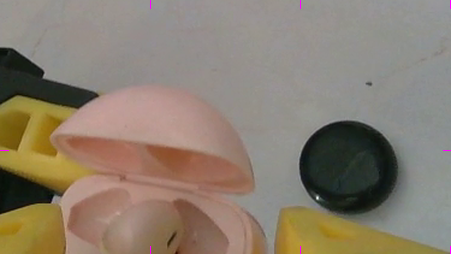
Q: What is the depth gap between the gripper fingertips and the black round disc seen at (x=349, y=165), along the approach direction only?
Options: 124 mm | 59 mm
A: 124 mm
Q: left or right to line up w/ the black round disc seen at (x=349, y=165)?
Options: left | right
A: right
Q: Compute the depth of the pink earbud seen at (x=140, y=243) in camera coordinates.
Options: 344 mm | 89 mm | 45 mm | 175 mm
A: 89 mm
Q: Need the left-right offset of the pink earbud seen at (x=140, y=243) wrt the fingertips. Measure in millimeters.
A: 6 mm to the left
